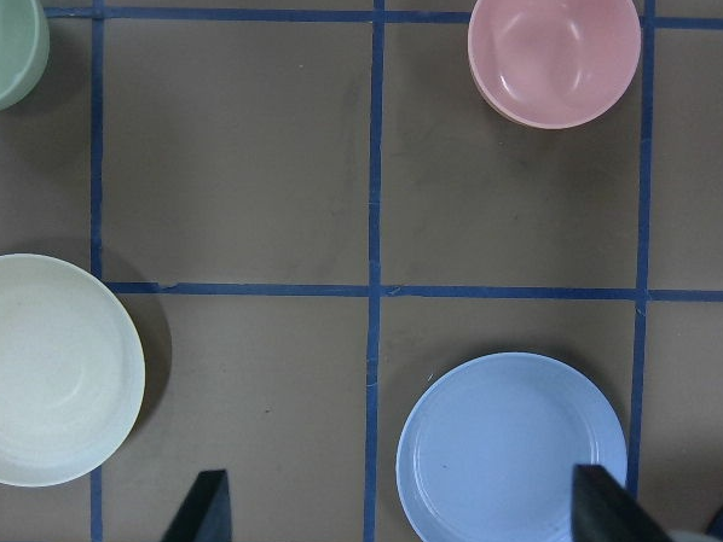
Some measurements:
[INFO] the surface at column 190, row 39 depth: 49.0 cm
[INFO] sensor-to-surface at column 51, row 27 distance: 48.7 cm
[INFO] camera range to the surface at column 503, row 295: 50.2 cm
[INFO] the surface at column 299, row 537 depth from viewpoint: 50.5 cm
